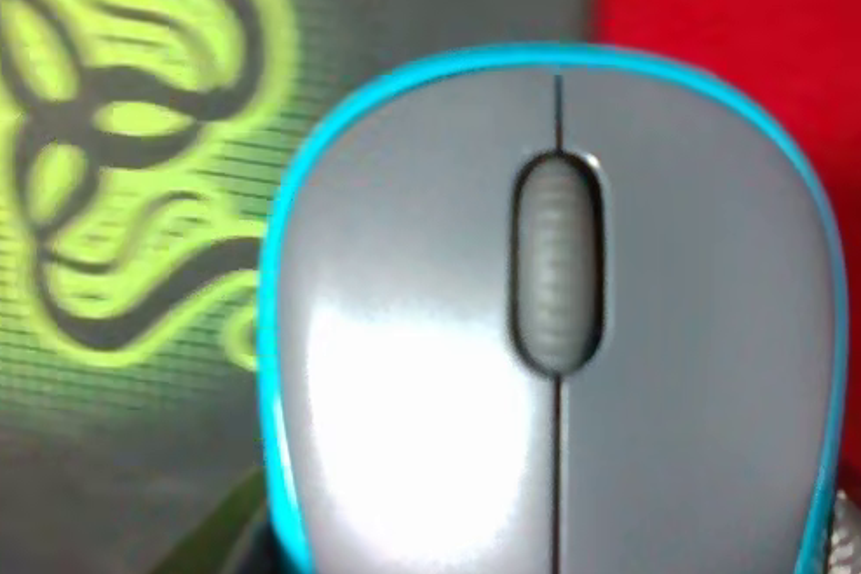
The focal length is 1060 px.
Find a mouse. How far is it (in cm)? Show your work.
Pixel: (551, 327)
Endpoints: (258, 366), (846, 366)
Apparent size = 846 - 258 = 588 px
Physical size ≈ 5.8 cm
Distance from the camera = focal length * physical size / apparent size = 1060 * 5.8 / 588 = 10.5 cm
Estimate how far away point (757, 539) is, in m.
0.100
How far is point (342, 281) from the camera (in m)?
0.101
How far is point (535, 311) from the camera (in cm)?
10.0
